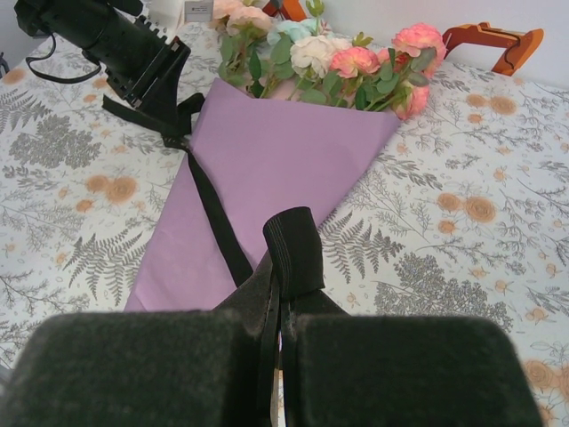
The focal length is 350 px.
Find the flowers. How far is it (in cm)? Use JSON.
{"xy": [342, 58], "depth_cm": 53.1}
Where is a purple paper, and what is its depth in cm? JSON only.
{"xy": [293, 151], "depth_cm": 49.1}
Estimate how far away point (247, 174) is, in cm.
47.5
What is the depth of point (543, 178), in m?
0.486
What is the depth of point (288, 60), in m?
0.562
